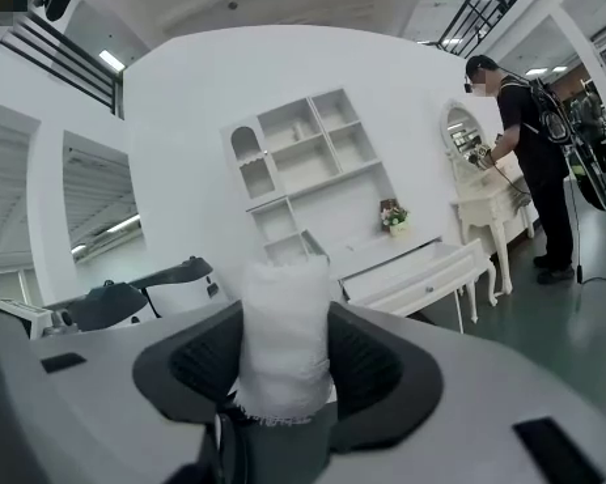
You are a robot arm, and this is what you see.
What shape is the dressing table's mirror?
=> Oval or rounded.
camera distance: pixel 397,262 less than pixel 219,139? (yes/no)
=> Yes
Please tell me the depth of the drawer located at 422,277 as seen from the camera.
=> It's 2.3 feet away.
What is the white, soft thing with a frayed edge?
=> It looks like a piece of white cloth or towel.
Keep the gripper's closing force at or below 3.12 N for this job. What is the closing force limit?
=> The closing force limit is 3.12 N.
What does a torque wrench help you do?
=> It helps you tighten a bolt or nut to a set torque.
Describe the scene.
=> A gripper with dark jaws is in the foreground of a bright indoor space with white walls. Behind it are a white desk with shelves above and a white dressing table with a mirror. A person in dark clothes and a cap stands by the dressing table, wearing gear on their back.
